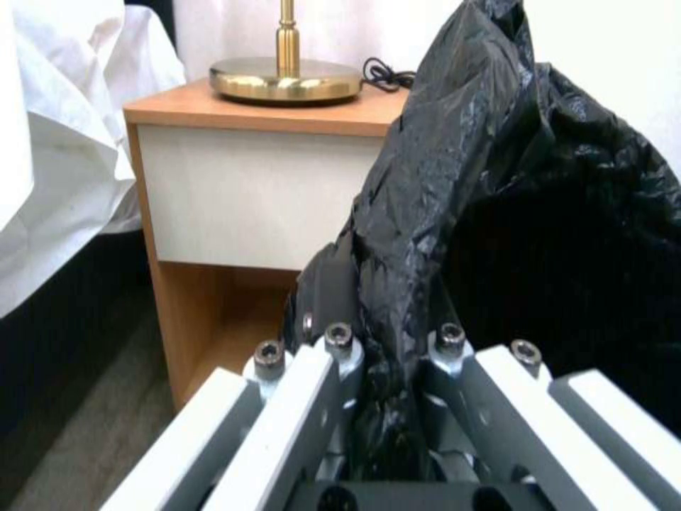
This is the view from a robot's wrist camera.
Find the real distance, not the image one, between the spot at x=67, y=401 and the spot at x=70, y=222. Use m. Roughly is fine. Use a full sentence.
The direct distance between the spot at x=67, y=401 and the spot at x=70, y=222 works out to 0.49 meters.
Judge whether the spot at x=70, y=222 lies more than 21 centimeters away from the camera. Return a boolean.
true
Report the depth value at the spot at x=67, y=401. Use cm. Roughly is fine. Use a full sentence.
From the lens, the spot at x=67, y=401 is about 66 centimeters away.
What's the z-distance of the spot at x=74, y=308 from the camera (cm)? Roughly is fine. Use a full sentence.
The estimated depth of the spot at x=74, y=308 from the camera is 49 centimeters.
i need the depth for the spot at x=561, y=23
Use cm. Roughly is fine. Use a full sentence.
The camera is separated from the spot at x=561, y=23 by 70 centimeters.
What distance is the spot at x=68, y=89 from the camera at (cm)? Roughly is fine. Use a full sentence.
The distance between the lens and the spot at x=68, y=89 is 27 centimeters.
